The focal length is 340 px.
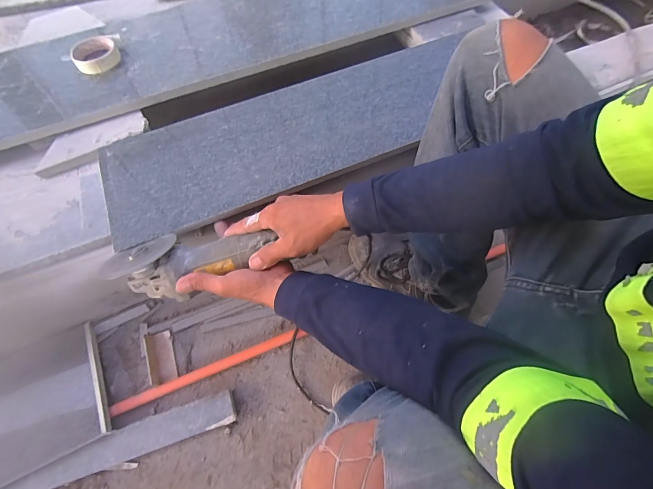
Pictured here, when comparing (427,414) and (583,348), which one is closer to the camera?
(427,414)

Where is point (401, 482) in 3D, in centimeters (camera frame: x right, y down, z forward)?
(5.3, 16.8, 23.7)

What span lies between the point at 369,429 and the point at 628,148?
0.30m

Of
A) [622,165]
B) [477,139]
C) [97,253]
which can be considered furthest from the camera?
[97,253]

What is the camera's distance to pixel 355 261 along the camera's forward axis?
73.2 centimetres

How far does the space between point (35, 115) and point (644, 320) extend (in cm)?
89.4

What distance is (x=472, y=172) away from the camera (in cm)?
35.0

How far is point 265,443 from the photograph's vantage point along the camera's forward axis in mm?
642

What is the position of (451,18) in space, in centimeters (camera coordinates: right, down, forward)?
(26.9, -48.6, 72.1)

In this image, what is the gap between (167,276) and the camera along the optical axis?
1.494ft

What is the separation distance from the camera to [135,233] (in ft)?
1.67

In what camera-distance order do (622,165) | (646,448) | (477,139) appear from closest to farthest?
(646,448)
(622,165)
(477,139)

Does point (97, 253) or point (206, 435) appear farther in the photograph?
point (206, 435)

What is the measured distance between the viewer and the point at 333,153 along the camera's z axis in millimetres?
566

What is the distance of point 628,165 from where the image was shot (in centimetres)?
26.7

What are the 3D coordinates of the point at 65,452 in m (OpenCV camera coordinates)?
(-0.474, 0.378, 0.610)

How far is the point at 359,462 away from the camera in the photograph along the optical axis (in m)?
0.24

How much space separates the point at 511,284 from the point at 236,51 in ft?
2.11

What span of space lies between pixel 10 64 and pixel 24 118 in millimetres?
185

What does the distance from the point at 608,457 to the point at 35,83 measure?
945 millimetres

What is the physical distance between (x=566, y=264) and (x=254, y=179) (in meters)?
0.44

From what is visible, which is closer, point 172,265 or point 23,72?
point 172,265

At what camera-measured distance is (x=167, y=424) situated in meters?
0.63
